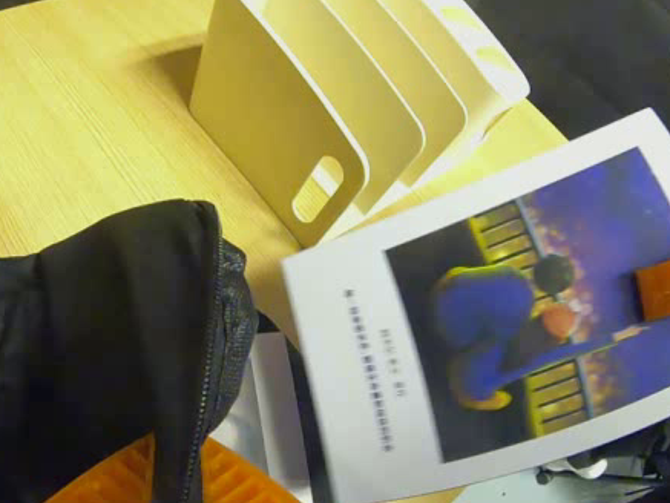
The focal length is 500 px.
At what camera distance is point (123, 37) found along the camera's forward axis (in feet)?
1.719

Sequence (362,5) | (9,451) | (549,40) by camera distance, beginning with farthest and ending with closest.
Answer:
1. (549,40)
2. (362,5)
3. (9,451)

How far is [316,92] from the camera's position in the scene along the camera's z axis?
0.346 meters

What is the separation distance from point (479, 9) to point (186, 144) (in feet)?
2.593

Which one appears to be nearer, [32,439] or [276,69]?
[32,439]

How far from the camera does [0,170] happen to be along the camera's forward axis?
370 mm

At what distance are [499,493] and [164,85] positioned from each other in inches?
56.82

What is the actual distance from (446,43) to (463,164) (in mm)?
204

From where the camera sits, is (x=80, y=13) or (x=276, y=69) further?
(x=80, y=13)

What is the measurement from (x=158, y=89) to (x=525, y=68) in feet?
3.194

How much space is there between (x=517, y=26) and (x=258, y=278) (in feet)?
3.077

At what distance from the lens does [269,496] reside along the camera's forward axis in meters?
0.104

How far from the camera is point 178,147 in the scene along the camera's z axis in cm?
46.7

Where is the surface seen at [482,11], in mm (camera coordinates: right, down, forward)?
(359, -559, 911)

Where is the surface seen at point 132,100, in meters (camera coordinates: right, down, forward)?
(-0.209, -0.189, 0.475)

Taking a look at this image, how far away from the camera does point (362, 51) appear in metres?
0.399

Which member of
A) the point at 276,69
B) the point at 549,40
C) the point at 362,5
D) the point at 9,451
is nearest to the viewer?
the point at 9,451

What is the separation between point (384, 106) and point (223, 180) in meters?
0.177

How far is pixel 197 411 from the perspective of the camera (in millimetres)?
124

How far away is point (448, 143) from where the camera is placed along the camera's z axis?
1.706 ft

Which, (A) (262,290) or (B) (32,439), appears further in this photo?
(A) (262,290)

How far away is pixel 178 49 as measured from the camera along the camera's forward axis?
1.795ft

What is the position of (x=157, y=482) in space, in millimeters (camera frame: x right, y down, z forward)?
(-39, 65, 102)
